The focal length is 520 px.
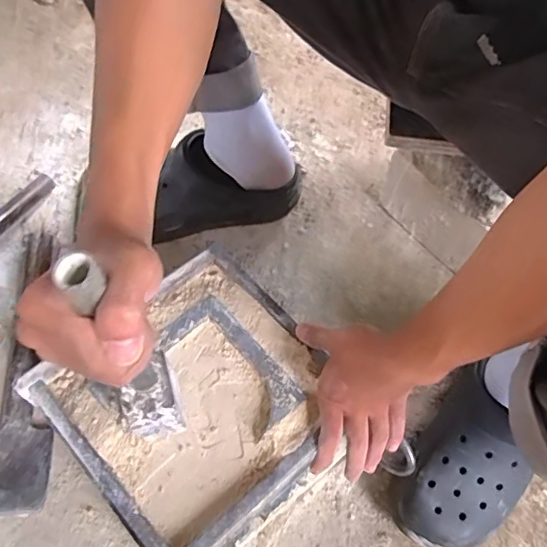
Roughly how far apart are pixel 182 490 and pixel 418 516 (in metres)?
0.231

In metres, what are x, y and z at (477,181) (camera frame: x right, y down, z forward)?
(0.213, -0.093, 0.554)

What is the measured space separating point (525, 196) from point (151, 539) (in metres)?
0.365

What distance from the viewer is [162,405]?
408 mm

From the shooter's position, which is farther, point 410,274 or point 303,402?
point 410,274

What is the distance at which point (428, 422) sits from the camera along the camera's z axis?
1.950 feet

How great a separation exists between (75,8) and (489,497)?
95.8 centimetres

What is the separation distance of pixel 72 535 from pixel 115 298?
0.398 metres

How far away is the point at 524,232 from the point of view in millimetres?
251

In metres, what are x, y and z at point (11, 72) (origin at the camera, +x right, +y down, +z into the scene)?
(-0.407, -0.309, 0.862)

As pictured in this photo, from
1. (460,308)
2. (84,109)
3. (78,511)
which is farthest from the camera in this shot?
(84,109)

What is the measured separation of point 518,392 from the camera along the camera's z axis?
40.5 centimetres

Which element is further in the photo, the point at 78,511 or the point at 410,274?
the point at 410,274

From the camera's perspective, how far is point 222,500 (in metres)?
0.436

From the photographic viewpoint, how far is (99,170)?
0.337 m

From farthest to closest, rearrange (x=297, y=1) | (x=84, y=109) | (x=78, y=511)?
(x=84, y=109) > (x=78, y=511) > (x=297, y=1)

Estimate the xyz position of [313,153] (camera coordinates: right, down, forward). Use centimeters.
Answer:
(5.8, -17.0, 77.6)

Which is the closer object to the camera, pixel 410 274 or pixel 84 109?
pixel 410 274

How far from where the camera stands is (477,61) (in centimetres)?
39.5

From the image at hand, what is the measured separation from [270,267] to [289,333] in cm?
19.4

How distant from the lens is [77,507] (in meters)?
0.537

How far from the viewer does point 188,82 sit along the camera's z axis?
1.221ft

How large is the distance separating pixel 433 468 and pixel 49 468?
0.404 m
